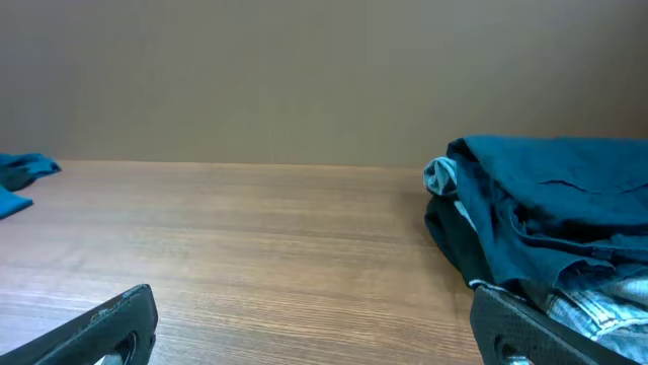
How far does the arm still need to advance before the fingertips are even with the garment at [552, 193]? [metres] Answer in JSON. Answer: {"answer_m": 0.203}
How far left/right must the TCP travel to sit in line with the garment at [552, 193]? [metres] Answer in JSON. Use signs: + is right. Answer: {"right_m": 0.215}
